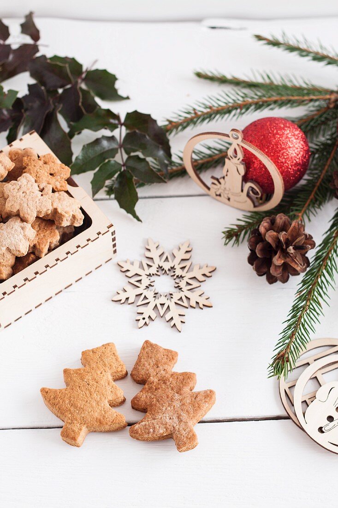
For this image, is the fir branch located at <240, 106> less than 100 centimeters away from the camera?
yes

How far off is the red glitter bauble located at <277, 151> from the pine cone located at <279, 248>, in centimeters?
Looks like 7.7 centimeters.

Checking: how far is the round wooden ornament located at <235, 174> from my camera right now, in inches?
25.3 inches.

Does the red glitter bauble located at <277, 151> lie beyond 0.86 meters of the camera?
no

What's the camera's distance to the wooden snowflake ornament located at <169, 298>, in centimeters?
The depth is 63.8 centimeters.

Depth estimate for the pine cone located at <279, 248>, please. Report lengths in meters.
0.617 meters.

